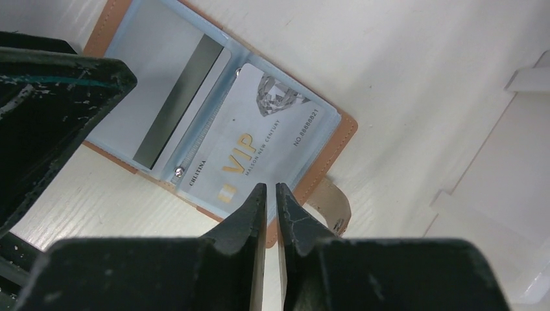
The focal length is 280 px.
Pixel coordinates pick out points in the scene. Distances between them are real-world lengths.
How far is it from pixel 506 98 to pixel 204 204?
0.206m

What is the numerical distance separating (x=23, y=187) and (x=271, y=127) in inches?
4.47

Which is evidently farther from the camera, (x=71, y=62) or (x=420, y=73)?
(x=420, y=73)

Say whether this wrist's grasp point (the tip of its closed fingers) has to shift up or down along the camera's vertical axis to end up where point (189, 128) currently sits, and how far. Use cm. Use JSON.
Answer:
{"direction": "up", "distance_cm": 3.3}

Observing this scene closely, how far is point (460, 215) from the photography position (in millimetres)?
173

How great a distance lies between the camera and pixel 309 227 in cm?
8.6

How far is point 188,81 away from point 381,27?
118 mm

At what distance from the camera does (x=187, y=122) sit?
0.165 meters

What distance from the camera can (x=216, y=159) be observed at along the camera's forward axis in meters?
0.169

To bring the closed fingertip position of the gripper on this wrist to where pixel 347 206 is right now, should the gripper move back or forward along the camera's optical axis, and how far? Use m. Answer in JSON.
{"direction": "forward", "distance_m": 0.033}

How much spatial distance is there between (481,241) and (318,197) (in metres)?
0.093

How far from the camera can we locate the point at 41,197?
18.0 centimetres

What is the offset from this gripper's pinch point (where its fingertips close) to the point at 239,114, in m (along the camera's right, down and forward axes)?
(-0.018, -0.041, 0.013)

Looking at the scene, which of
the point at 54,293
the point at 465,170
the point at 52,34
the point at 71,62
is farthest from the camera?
the point at 465,170

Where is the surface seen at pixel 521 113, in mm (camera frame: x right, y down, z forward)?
(151, -26, 169)

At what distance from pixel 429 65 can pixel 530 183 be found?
0.085 meters

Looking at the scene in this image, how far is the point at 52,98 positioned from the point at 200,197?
0.310ft

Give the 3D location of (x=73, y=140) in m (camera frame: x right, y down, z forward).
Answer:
(-0.076, -0.006, 0.106)

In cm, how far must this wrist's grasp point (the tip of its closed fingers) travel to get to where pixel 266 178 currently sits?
2.7

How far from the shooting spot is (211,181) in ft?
0.563

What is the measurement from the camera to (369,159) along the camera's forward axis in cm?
18.5

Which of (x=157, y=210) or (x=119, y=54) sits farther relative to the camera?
(x=157, y=210)

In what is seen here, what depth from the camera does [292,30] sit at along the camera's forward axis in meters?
0.164

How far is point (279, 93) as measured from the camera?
0.528ft

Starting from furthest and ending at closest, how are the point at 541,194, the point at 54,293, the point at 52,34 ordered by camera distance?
the point at 52,34, the point at 541,194, the point at 54,293

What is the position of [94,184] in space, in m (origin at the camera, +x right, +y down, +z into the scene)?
(-0.115, 0.018, 0.179)
